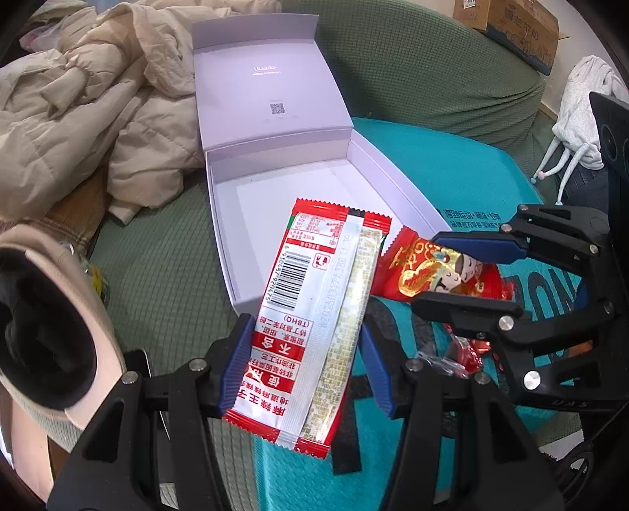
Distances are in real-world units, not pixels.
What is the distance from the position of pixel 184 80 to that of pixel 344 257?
350 mm

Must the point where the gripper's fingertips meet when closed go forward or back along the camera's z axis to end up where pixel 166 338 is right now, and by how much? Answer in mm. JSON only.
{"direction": "forward", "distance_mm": 72}

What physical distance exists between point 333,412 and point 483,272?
0.451ft

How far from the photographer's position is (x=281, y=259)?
0.13 meters

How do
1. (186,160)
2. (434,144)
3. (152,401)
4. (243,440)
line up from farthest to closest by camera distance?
(434,144) → (186,160) → (243,440) → (152,401)

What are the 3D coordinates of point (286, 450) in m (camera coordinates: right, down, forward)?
(-0.018, 0.161, 0.152)

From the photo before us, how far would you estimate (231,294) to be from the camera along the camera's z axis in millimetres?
169

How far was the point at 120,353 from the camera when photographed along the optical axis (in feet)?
0.39

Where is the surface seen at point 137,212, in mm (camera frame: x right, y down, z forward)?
(-253, -63, 291)

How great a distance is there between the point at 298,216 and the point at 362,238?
37 millimetres

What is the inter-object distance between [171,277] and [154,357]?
92mm

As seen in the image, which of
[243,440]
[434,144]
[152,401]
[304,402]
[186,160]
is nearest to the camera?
[152,401]

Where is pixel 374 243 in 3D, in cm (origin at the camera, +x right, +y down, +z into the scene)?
(3.5, -0.6, 12.4)

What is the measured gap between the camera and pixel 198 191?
0.32 meters

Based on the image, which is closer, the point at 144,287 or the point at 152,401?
the point at 152,401

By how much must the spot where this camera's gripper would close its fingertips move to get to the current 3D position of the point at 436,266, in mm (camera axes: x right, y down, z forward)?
(89, -27, 20)

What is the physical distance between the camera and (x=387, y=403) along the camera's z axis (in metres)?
0.07

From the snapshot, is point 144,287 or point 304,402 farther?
point 144,287

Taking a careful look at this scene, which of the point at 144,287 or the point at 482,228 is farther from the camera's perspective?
the point at 482,228

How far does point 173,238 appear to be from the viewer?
0.27 m

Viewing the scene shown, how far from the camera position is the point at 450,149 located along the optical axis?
431 mm

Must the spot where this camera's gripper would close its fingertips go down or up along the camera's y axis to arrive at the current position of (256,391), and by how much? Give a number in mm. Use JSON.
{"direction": "down", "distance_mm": 31}

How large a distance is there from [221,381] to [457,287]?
0.502 feet

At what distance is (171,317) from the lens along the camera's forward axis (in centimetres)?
21.6

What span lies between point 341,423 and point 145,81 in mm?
499

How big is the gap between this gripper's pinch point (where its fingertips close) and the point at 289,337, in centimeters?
2.2

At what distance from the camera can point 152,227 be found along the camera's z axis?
0.28m
